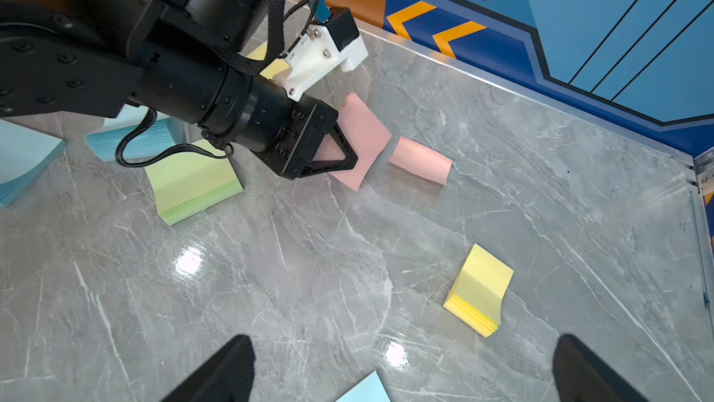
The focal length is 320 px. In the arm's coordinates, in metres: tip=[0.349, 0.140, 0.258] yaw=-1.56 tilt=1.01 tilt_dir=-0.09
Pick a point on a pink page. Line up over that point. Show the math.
Pink page: pixel (419, 161)
Spot straight below the gripper: (364, 368)
Error right in the image ~ 0.055 m
Error up in the image ~ 0.215 m
Image right, in the arm's axes = (cos(yaw), sin(yaw)) = (cos(-1.56), sin(-1.56)) = (0.011, -1.000)
Image up, in the arm's axes = (-sin(yaw), cos(yaw)) = (1.000, 0.011)
Move = error right * image right + error up * image up = 0.055 * (0.011, -1.000) + 0.215 * (1.000, 0.011) = (0.216, -0.053) m
New position = tip + move = (0.349, 0.140) + (0.216, -0.053) = (0.565, 0.087) m
Length of the move = sqrt(0.216**2 + (-0.053)**2) = 0.222 m
Lined up already (within 0.02 m)? 0.222 >= 0.02, so no
